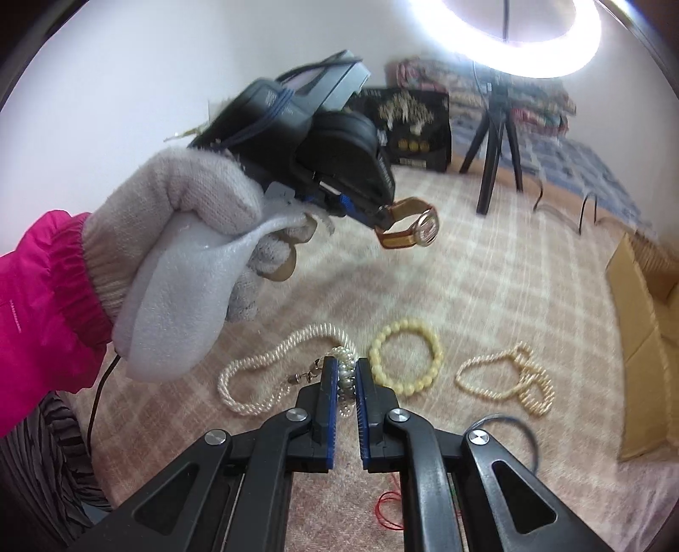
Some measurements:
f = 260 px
In this photo, of pixel (552, 379) and pixel (447, 197), the more distant one is pixel (447, 197).
In this photo, of pixel (451, 409) and pixel (359, 490), the more distant one is pixel (451, 409).
In this photo, of pixel (509, 311) and pixel (540, 354), the more distant one is pixel (509, 311).
The depth at pixel (326, 445) is 66 mm.
